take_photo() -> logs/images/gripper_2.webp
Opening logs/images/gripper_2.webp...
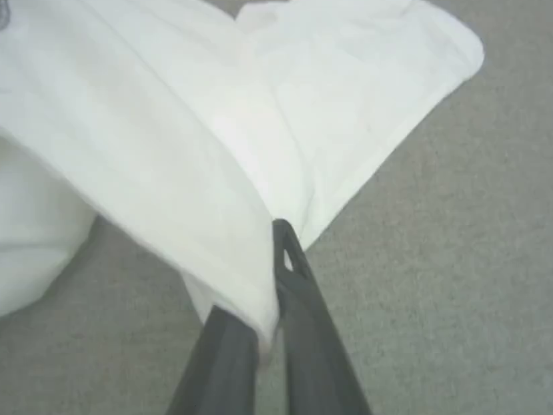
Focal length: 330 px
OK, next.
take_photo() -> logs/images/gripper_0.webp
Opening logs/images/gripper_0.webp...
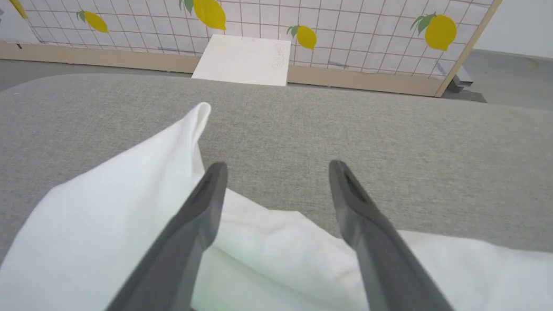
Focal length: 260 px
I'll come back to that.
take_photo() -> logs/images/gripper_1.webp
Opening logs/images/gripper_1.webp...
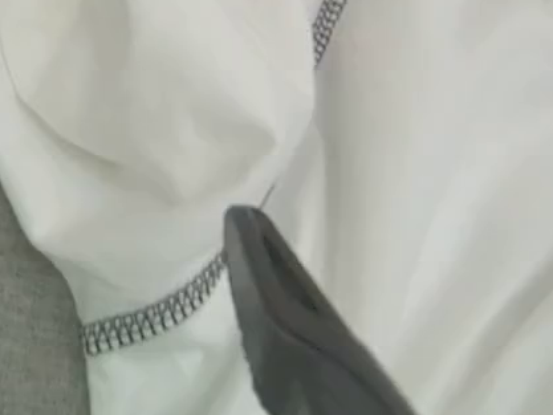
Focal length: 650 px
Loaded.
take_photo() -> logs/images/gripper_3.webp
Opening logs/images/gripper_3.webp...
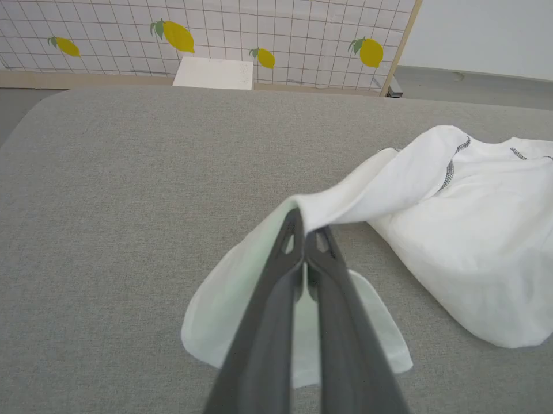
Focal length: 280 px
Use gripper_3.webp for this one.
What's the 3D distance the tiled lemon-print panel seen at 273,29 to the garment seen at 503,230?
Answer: ~80.2cm
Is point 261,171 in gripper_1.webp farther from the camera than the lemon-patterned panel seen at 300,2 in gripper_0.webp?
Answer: No
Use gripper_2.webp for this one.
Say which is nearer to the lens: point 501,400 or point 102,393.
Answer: Point 102,393
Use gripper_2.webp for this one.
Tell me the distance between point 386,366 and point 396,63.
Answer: ~16.5cm
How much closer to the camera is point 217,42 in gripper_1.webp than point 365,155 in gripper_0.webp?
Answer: 4.7cm
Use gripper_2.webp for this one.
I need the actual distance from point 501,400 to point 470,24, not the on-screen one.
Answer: ~21.7cm
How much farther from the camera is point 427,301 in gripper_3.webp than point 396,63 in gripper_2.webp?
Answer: 7.1cm
